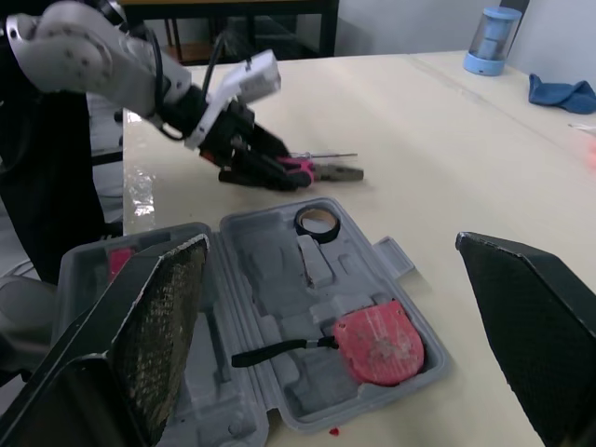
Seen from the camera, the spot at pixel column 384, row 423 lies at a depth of 22cm.
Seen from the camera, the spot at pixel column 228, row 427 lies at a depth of 21cm.
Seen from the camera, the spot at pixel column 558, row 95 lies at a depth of 64cm.
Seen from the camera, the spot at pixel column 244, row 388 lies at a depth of 22cm.
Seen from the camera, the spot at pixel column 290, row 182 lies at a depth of 39cm.
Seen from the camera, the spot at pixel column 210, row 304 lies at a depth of 27cm.
